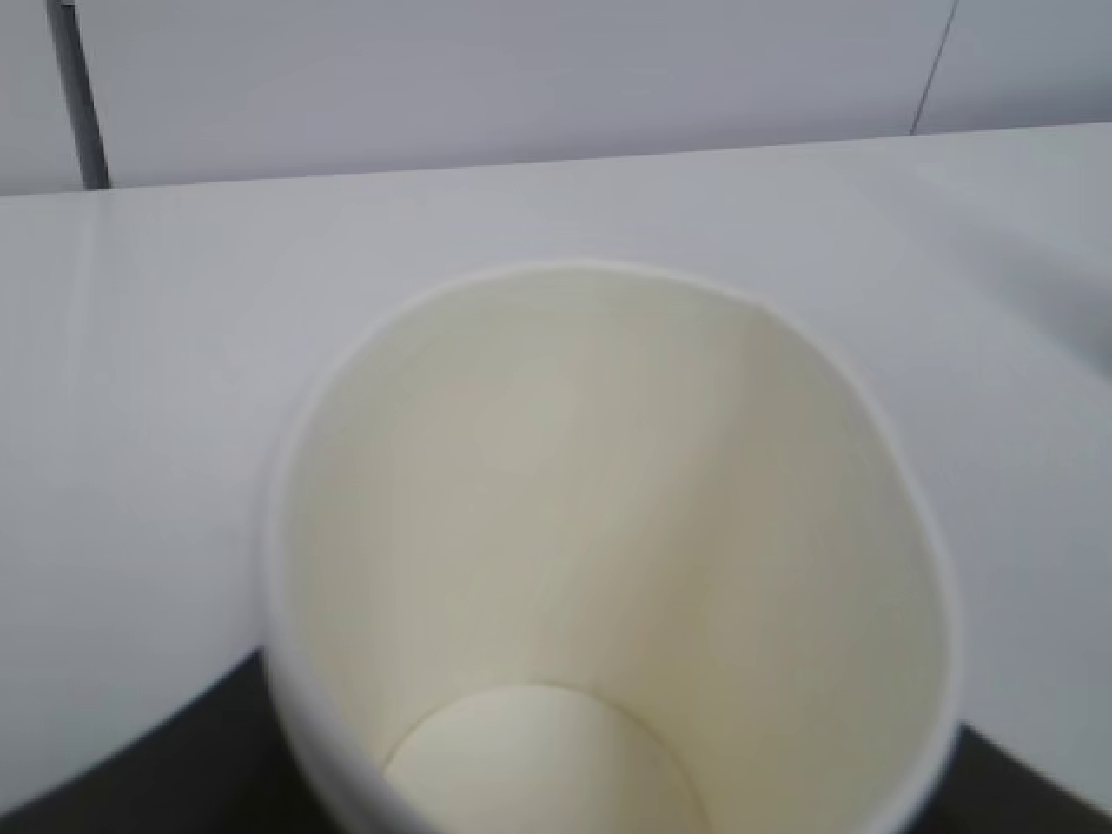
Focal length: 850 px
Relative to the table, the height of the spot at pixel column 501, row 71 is 35 millimeters.
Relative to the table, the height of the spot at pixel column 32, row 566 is 0 millimeters.
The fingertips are 36 millimeters off the table.
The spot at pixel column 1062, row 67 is 29 millimeters above the table.
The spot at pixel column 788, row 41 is 45 millimeters above the table.
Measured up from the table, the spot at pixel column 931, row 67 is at 31 millimeters.
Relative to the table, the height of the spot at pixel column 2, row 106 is 27 millimeters.
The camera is 130 millimeters above the table.
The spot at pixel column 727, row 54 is 39 millimeters above the table.
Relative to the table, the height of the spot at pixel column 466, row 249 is 0 millimeters.
